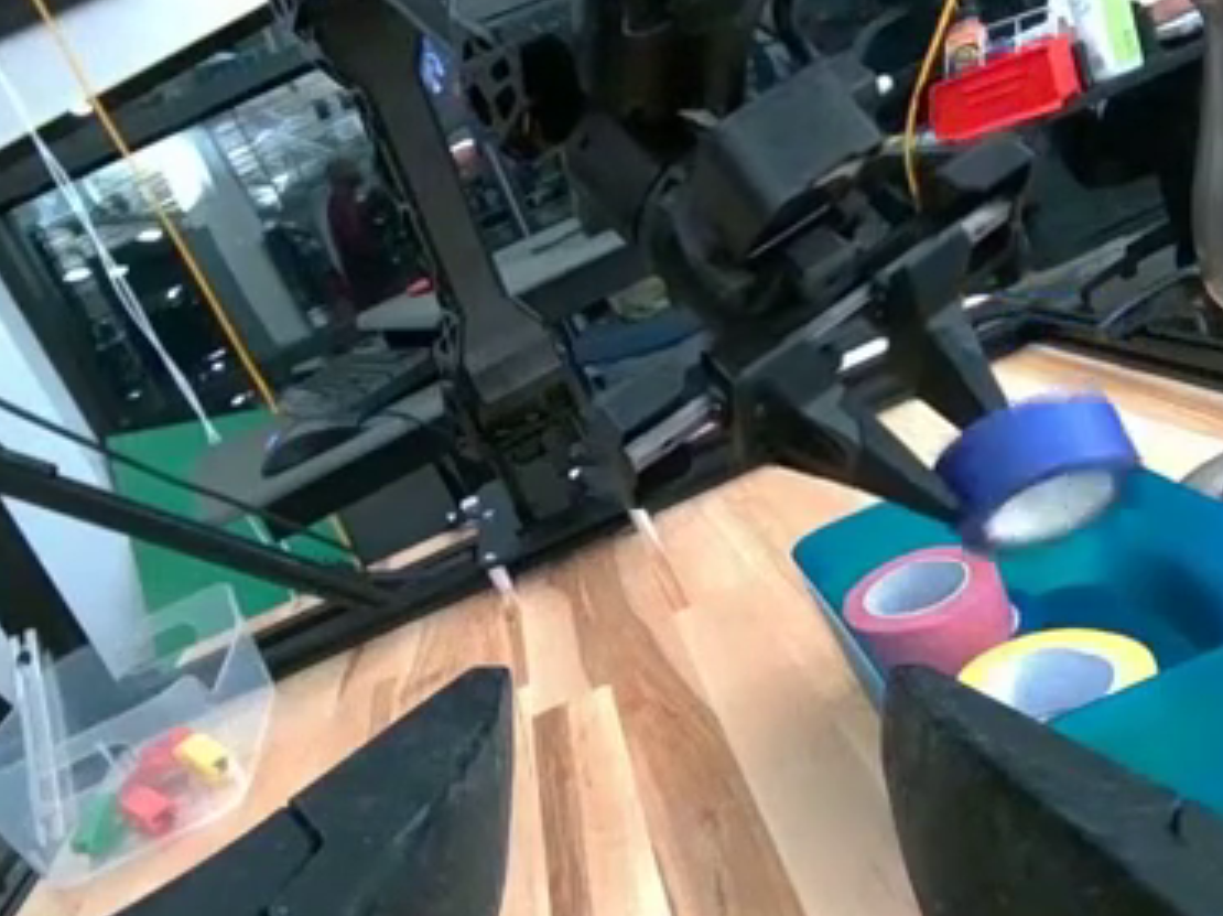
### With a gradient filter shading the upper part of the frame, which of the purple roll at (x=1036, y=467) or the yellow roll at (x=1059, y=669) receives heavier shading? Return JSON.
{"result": "the purple roll"}

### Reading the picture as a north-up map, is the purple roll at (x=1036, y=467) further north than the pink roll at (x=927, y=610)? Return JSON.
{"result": "yes"}

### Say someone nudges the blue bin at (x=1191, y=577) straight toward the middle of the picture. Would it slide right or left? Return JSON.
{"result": "left"}

